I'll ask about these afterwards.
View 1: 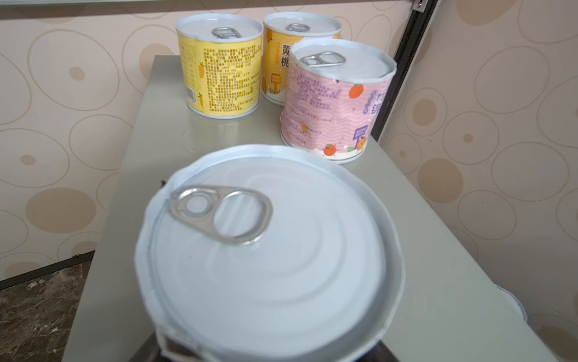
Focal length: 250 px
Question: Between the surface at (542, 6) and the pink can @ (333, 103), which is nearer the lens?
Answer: pink can @ (333, 103)

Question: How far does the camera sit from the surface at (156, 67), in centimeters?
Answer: 29.6

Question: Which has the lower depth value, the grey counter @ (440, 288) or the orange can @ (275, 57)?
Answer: grey counter

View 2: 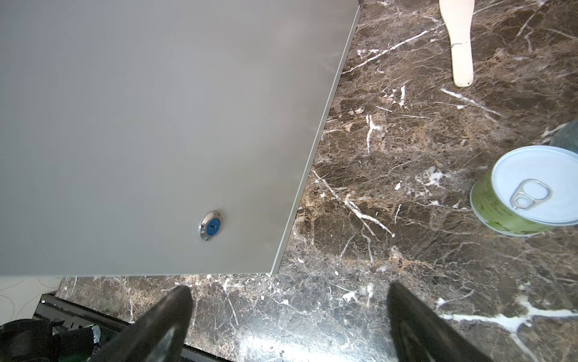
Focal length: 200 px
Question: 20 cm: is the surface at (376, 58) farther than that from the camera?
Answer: Yes

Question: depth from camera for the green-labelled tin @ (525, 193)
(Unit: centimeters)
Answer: 19.7

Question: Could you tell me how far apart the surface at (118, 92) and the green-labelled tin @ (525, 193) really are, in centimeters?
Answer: 34.1

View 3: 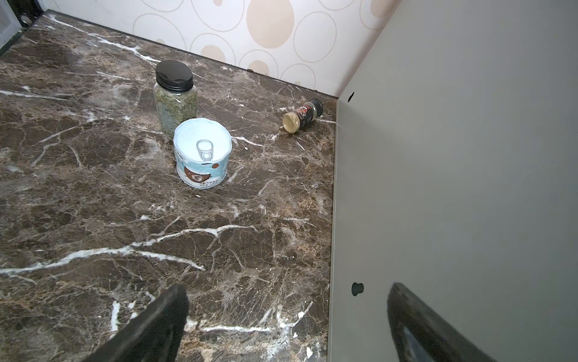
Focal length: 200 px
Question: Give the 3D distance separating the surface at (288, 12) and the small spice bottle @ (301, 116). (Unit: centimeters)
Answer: 21.7

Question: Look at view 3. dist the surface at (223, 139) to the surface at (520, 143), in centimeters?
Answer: 29.6

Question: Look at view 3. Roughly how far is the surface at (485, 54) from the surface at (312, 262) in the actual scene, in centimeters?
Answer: 29.8

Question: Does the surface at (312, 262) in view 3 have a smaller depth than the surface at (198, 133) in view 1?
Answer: No

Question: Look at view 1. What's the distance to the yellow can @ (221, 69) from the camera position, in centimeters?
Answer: 20.6

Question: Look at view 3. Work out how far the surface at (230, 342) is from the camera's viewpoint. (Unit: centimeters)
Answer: 23.4

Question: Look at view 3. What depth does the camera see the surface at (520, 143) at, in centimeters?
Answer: 14.1

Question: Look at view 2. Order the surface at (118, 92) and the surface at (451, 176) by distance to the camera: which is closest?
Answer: surface at (118, 92)

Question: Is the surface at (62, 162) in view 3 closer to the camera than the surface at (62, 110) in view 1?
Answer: Yes

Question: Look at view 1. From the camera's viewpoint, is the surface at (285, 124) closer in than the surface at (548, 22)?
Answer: Yes

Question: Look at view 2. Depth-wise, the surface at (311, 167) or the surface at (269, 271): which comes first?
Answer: surface at (269, 271)

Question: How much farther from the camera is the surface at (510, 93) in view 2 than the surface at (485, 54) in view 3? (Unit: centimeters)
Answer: 9.7

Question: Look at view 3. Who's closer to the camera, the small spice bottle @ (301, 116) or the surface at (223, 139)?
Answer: surface at (223, 139)

